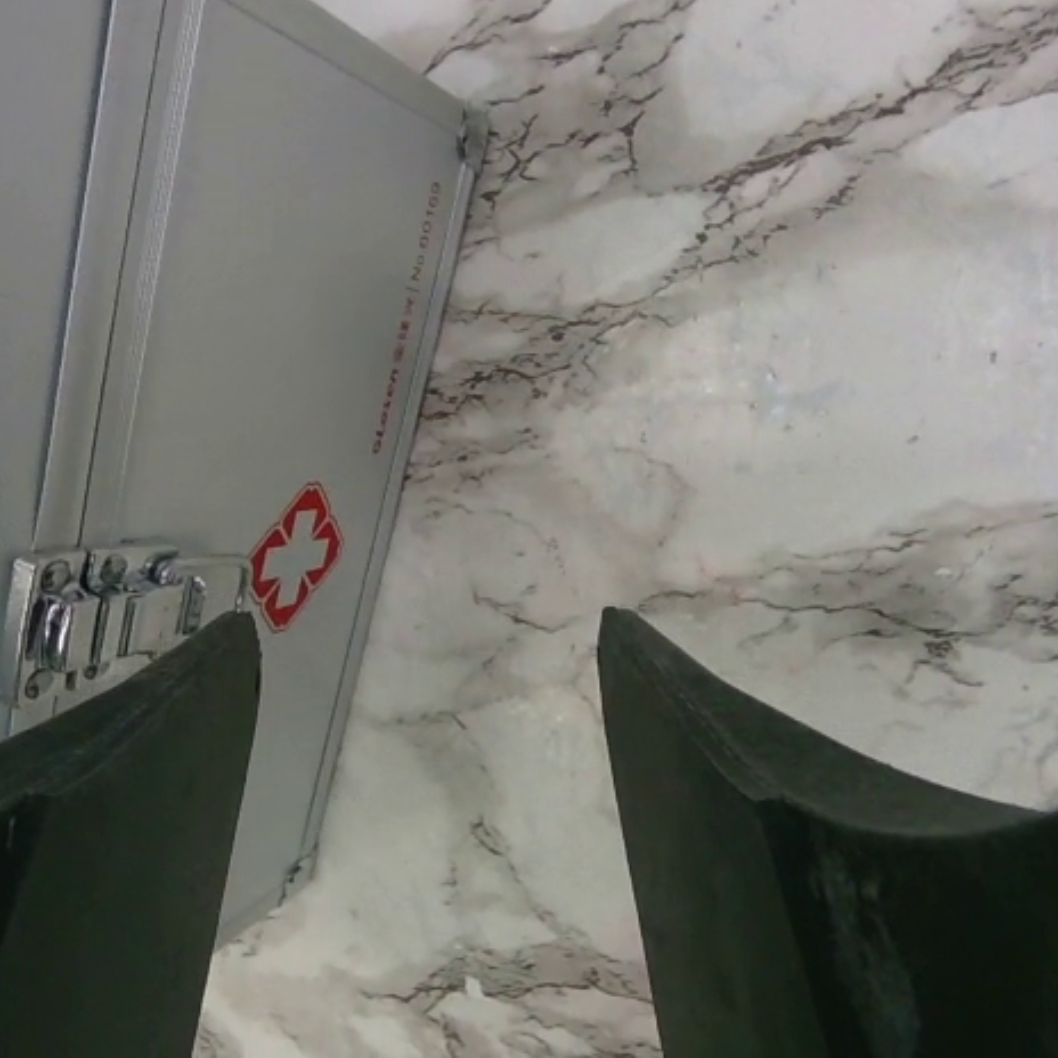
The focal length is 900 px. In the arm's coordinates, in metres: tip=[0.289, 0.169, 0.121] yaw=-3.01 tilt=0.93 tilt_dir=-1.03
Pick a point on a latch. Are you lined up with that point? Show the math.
Latch: at (94, 614)
Where the gripper would land if lowered vertically: (626, 569)
Offset right in the image ≈ -0.063 m
Offset up in the image ≈ 0.001 m
Image right, in the arm's axes = (cos(yaw), sin(yaw)) = (cos(-3.01), sin(-3.01)) = (-0.991, -0.131)
Image up, in the arm's axes = (-sin(yaw), cos(yaw)) = (0.131, -0.991)
Move = offset right × image right + offset up × image up = -0.063 × (-0.991, -0.131) + 0.001 × (0.131, -0.991) = (0.063, 0.007) m
Goal = tip + move = (0.289, 0.169) + (0.063, 0.007) = (0.352, 0.176) m
Length of the move = √(0.063² + 0.007²) = 0.063 m
Lined up (within 0.02 m)? 0.063 ≥ 0.02, so no
